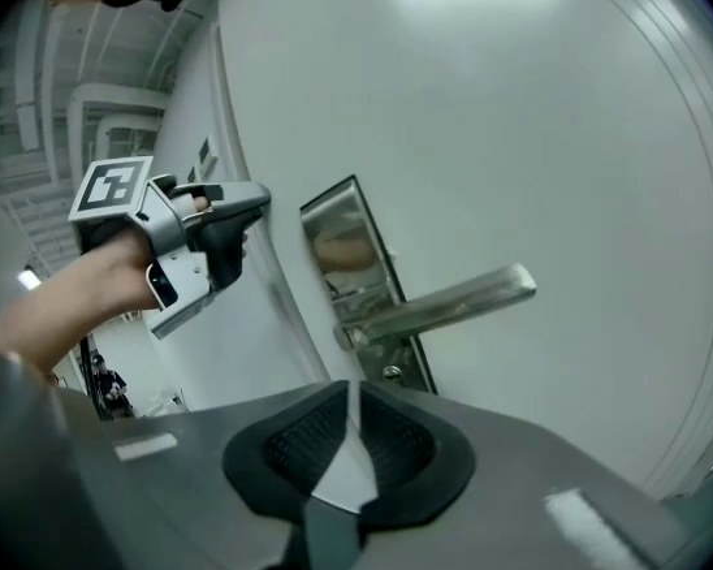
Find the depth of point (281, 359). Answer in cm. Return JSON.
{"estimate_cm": 39.2}
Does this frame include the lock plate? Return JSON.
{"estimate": true}
